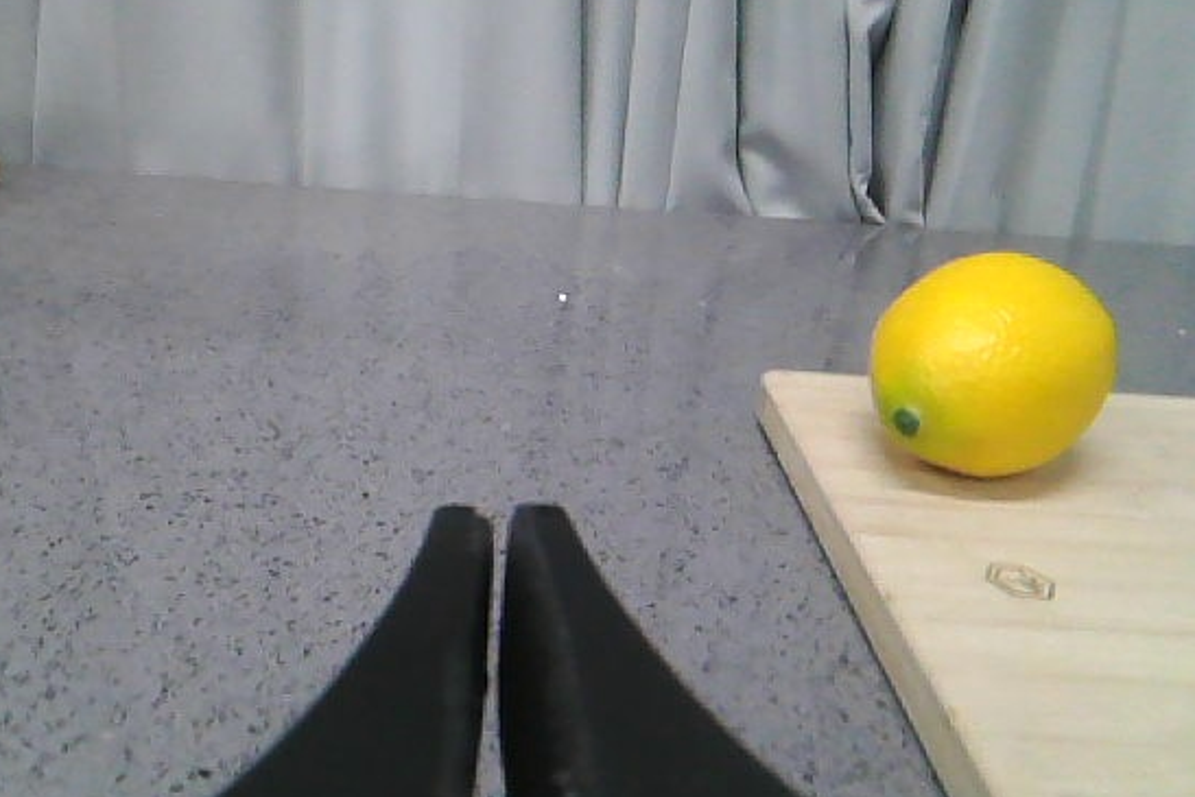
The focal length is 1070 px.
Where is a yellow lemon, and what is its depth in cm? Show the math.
Location: (992, 365)
Endpoints: (994, 252), (994, 477)
Size in pixels = 477 - 252 = 225 px
True size: about 7.3 cm
Depth = focal length * true size / size in pixels = 1070 * 7.3 / 225 = 34.7 cm
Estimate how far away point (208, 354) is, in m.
0.450
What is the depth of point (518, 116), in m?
0.730
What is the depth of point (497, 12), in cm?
71.0
